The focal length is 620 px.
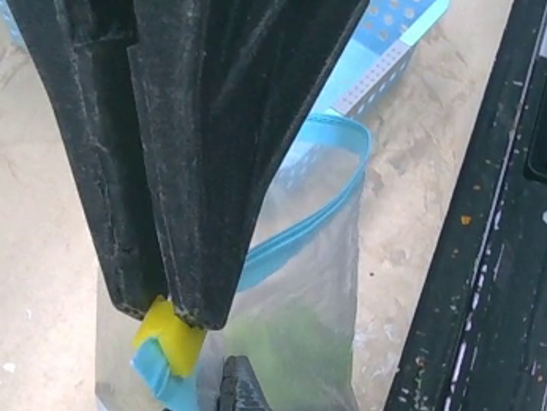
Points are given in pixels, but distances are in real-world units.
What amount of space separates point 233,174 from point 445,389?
33.6cm

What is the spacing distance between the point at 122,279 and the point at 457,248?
0.381 meters

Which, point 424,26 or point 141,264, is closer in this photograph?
point 141,264

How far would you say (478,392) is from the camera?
1.285ft

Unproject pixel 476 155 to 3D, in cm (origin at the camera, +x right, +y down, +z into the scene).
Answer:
(15.9, -3.8, 49.3)

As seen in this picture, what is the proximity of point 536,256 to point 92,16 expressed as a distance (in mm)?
419

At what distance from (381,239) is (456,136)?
4.61 inches

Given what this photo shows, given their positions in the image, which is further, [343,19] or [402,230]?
[402,230]

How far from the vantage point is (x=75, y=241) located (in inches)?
16.83

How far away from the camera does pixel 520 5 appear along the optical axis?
0.584m

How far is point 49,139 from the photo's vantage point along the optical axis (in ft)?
1.539

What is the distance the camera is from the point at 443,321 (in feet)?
1.376

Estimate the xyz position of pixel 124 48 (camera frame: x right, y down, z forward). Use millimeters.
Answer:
(-23, -24, 96)

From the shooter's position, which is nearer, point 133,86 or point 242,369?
point 133,86

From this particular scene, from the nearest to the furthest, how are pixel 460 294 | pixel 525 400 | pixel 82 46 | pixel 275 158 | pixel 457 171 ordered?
1. pixel 82 46
2. pixel 275 158
3. pixel 525 400
4. pixel 460 294
5. pixel 457 171

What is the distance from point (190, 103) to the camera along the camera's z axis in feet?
0.297

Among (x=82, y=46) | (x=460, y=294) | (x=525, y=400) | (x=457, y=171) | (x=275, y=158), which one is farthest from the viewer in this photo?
(x=457, y=171)

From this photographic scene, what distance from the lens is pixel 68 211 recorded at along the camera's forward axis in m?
0.439

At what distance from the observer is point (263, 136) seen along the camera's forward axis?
0.385ft

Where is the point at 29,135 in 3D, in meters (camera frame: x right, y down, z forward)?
(-0.186, -0.053, 0.469)

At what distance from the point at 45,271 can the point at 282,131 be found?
33.8 cm

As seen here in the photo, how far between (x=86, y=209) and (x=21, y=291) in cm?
33.8

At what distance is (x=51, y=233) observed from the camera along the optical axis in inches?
16.87
